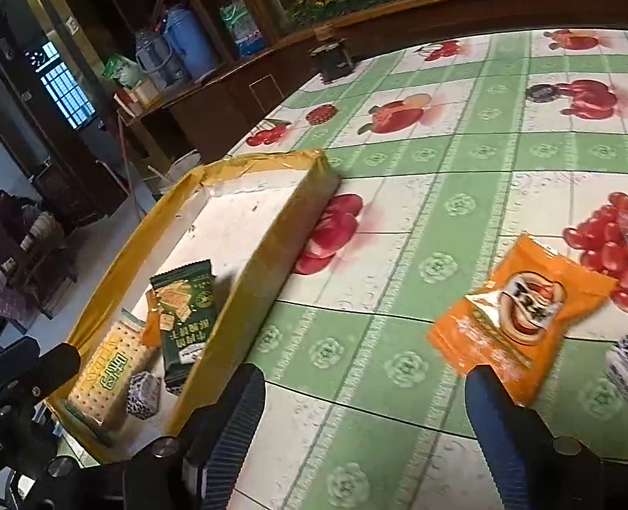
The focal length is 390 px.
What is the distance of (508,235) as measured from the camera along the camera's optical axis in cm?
21.6

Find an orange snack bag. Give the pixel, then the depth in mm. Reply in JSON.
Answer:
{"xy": [516, 315], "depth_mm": 164}

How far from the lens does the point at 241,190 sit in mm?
407

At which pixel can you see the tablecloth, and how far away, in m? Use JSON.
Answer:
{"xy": [478, 152], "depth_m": 0.287}

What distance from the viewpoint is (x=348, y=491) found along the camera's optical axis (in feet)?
0.515

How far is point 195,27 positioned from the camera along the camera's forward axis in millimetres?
1405

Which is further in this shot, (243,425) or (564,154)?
(564,154)

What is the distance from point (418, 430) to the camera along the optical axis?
163 millimetres

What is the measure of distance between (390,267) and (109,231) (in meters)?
3.401

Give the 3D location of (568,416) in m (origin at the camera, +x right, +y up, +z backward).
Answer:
(0.109, -0.070, -0.131)

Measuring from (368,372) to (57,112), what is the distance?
3914mm

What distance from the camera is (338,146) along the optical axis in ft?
1.309

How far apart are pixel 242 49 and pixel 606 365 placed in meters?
1.637

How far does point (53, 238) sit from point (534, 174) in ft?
11.281

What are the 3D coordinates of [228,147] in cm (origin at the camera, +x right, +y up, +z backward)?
(-38.9, 48.1, -166.6)

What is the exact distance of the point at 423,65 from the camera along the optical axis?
0.478 m

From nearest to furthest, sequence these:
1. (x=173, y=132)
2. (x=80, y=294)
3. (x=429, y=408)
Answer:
(x=429, y=408), (x=173, y=132), (x=80, y=294)

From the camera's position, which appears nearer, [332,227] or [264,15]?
[332,227]

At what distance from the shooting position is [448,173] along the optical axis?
28.6 cm
